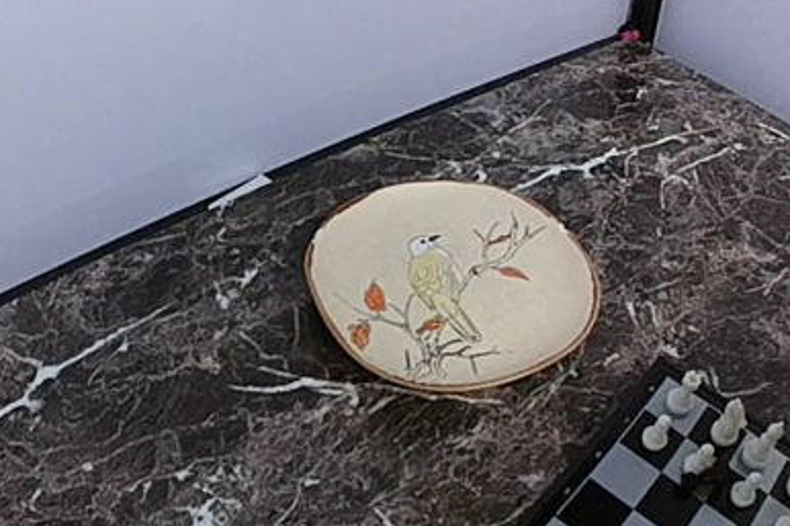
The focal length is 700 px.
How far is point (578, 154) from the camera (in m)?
0.611
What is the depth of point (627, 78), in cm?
71.5
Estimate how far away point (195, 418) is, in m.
0.423
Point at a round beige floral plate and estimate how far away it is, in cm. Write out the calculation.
Pixel: (455, 285)
Edge pixels: (310, 285), (598, 285)
Size in pixels = 598 − 310 = 288 px
Physical size ≈ 19.7 cm
Depth = focal length × physical size / size in pixels = 700 × 19.7 / 288 = 47.9 cm
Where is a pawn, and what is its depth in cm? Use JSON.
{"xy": [745, 490], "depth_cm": 33.8}
